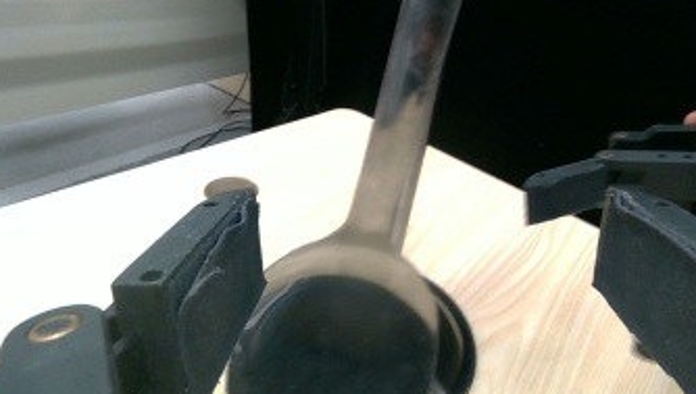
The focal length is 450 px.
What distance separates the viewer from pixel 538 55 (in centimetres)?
97.8

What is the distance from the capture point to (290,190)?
1.489 feet

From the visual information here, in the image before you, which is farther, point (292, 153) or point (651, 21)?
point (651, 21)

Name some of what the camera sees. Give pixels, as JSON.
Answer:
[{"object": "spoon bowl", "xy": [340, 351]}]

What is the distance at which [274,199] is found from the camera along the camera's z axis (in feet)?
1.434

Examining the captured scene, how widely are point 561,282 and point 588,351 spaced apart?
0.072 meters

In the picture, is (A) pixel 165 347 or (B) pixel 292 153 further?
(B) pixel 292 153

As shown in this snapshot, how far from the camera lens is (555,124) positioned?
1.023m

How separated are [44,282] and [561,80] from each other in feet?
3.271

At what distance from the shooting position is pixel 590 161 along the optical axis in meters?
0.203

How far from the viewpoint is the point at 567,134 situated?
1.019 meters

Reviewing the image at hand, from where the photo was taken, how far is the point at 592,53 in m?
0.914

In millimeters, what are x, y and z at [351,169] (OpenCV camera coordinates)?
(4, -30, 500)

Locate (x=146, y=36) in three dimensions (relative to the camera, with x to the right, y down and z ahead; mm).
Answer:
(-634, -510, 1472)

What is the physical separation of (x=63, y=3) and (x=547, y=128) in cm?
129.9

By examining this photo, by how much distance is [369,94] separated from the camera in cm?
141.8

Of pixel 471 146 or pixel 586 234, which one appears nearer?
pixel 586 234

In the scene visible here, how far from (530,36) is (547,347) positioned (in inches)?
33.07
